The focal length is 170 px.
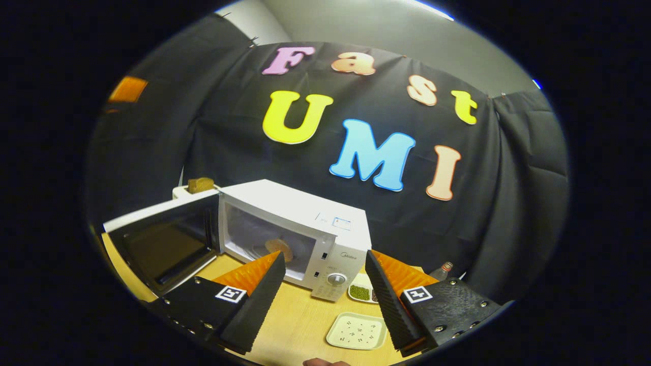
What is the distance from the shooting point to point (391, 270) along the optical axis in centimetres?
10.3

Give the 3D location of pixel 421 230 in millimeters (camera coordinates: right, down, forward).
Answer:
(445, 235, 641)

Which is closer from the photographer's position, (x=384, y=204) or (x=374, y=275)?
(x=374, y=275)

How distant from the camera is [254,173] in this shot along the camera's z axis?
0.710m

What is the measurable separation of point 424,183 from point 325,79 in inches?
28.87

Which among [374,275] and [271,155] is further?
[271,155]

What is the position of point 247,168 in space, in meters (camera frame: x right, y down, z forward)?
(-0.378, -0.099, 0.711)

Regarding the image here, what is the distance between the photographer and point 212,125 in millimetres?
677

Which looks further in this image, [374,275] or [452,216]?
[452,216]

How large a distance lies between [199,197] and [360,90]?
0.777m

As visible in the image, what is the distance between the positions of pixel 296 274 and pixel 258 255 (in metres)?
0.129

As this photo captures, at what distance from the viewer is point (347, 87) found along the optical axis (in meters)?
0.629

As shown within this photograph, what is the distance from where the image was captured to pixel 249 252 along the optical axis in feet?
1.366

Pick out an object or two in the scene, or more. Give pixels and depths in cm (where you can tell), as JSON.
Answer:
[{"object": "white square plate", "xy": [356, 330]}, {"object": "bottle", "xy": [443, 269], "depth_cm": 29.1}, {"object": "white microwave", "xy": [305, 213], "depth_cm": 39.4}]

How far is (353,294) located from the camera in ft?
1.253

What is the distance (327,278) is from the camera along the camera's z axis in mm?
315

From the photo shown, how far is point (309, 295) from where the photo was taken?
0.364 m

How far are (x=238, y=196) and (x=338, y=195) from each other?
1.356 feet
